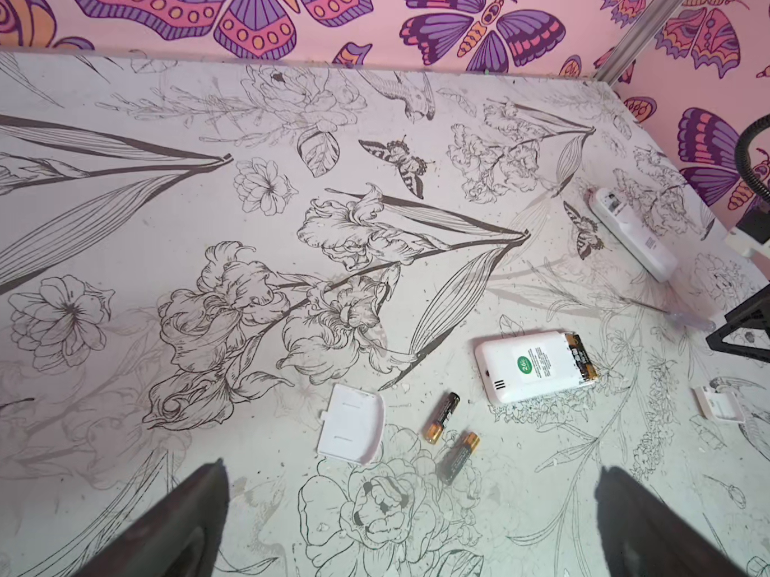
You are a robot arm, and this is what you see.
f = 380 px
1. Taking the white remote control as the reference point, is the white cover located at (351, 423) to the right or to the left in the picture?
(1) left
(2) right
1
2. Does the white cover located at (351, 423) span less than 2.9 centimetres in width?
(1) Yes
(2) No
2
